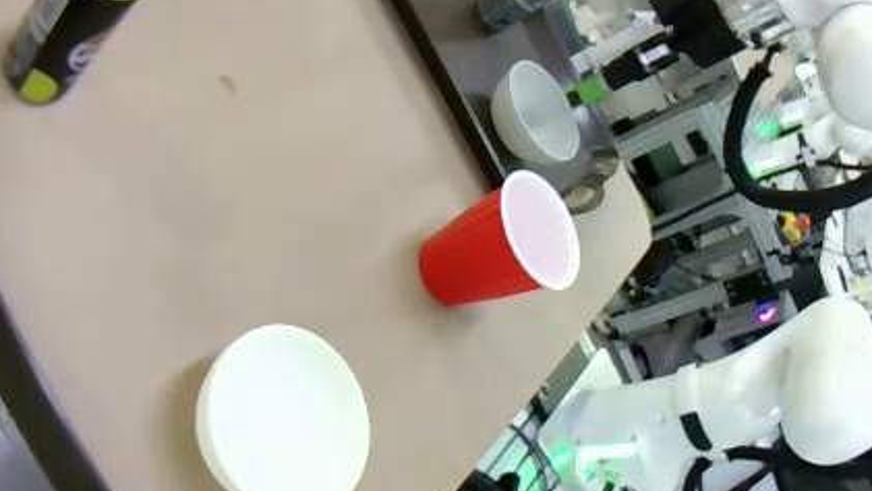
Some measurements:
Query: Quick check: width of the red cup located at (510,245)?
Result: Approximately 7.7cm.
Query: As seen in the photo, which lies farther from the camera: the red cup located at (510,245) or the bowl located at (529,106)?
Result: I'd go with the bowl.
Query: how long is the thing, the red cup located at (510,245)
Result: My estimate is 12.4cm.
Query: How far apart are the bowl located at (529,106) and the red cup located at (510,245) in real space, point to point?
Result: Just about 26.6cm.
